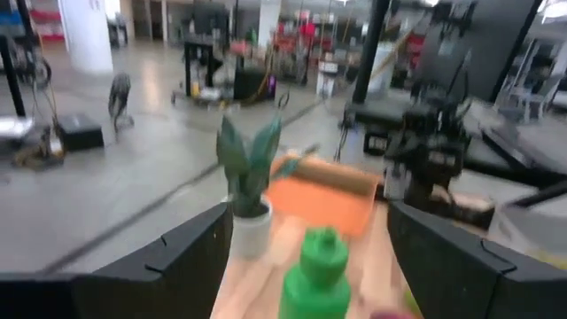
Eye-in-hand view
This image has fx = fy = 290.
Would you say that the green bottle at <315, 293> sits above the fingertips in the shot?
No.
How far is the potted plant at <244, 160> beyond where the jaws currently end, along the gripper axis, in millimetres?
Approx. 306 millimetres.
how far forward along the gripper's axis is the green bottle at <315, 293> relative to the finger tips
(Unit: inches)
Estimated 4.6 inches.
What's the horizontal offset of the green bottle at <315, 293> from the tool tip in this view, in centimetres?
1.8 centimetres right to line up with the green bottle at <315, 293>.
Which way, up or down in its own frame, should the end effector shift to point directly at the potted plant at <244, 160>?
In gripper coordinates, the vertical direction toward the potted plant at <244, 160> is down.
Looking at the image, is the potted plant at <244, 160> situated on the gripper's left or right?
Left, I think.
